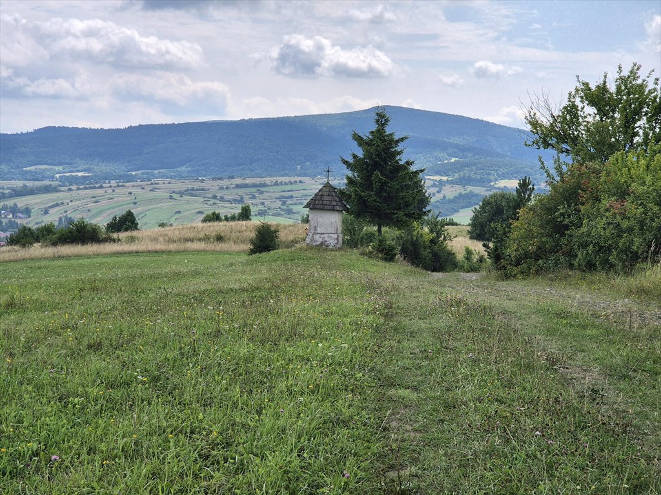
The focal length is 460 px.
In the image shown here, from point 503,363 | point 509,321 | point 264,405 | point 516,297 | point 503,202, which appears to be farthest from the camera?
point 503,202

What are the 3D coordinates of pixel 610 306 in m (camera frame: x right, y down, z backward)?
(6.82, 1.44, -11.20)

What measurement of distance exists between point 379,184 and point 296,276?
18.1 metres

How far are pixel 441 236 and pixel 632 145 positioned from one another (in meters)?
16.4

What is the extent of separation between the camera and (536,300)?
1241 centimetres

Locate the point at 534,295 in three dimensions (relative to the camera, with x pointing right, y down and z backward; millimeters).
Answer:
(6098, 1435, -13742)

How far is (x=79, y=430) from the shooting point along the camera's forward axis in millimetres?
4621

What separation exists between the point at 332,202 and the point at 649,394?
86.7 ft

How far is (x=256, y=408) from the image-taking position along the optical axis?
5133 mm

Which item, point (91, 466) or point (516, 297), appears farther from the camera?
point (516, 297)

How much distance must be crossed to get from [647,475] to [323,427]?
2.90 meters

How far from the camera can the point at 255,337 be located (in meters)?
7.91

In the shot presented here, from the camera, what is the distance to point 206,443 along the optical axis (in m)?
4.45

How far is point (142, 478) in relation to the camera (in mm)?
3852

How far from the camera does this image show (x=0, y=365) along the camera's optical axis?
6277mm

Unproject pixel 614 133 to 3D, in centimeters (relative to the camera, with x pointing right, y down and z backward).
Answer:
(2008, -807, -3259)

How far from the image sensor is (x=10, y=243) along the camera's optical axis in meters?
43.5

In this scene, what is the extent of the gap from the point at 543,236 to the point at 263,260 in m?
14.5

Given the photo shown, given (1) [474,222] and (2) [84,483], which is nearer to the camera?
(2) [84,483]

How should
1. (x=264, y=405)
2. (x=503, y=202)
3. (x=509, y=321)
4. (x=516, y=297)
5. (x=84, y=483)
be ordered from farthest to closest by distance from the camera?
(x=503, y=202)
(x=516, y=297)
(x=509, y=321)
(x=264, y=405)
(x=84, y=483)

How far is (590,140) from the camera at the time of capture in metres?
32.8

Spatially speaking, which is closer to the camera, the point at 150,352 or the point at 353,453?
the point at 353,453

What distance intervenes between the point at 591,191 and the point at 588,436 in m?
19.3
